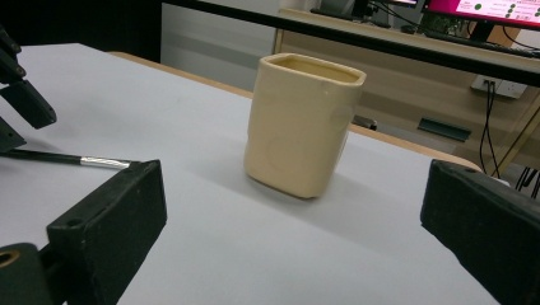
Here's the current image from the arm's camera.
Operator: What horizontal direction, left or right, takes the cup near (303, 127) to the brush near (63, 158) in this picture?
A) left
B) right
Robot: A
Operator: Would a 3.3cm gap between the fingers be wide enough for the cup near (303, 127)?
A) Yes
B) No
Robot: B
